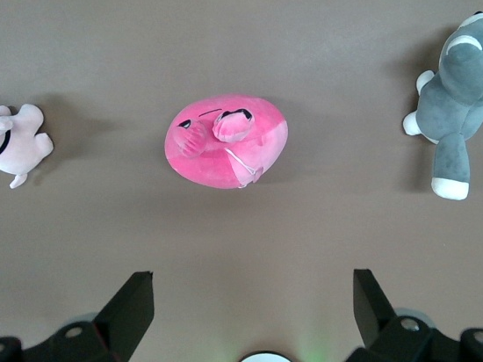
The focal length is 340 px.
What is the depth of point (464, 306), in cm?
66.4
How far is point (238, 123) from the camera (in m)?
0.42
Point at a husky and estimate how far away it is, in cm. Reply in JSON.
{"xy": [466, 90], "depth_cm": 46.6}
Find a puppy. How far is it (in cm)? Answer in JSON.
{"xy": [18, 143], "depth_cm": 55.7}
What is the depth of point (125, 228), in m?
0.65
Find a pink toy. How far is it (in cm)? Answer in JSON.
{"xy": [227, 141], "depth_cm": 42.6}
